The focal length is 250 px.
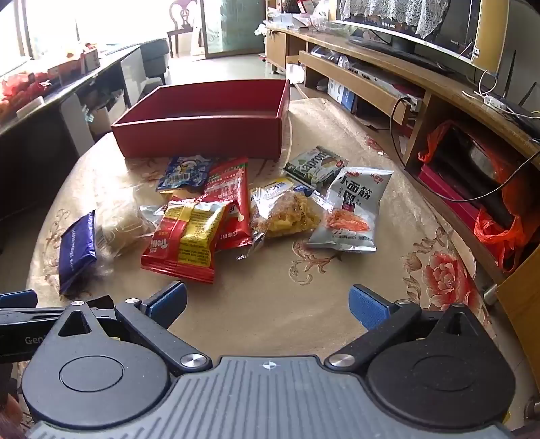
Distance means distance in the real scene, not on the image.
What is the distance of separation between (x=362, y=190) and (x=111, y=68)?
1161mm

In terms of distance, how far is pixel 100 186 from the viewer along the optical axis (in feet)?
1.094

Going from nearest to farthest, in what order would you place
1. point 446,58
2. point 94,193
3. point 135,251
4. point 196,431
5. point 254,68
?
point 196,431 < point 135,251 < point 94,193 < point 446,58 < point 254,68

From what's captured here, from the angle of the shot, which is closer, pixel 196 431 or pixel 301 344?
pixel 196 431

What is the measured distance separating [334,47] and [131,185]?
69.7cm

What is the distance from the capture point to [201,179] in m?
0.303

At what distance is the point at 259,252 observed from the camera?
25.9cm

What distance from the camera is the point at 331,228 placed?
24.6 cm

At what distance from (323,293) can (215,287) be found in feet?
0.339

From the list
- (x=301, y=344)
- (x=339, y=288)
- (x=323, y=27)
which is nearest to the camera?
(x=301, y=344)

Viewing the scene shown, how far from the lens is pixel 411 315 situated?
0.072 metres

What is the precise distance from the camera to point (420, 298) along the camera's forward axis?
21.8 cm

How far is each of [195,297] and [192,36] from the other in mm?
3243

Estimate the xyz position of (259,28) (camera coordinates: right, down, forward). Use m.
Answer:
(-0.086, -1.630, 1.584)

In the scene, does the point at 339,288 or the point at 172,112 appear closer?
the point at 339,288

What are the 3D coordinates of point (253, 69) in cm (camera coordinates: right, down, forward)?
(-13.5, -126.4, 173.2)

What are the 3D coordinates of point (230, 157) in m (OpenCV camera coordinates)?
(-0.059, -0.104, 0.359)

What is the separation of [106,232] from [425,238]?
362 mm

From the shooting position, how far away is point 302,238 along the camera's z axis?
0.882 feet

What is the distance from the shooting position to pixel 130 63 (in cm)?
94.5

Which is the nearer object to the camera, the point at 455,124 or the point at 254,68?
the point at 455,124

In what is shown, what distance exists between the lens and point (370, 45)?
64.4 centimetres

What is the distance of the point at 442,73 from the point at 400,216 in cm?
61.9
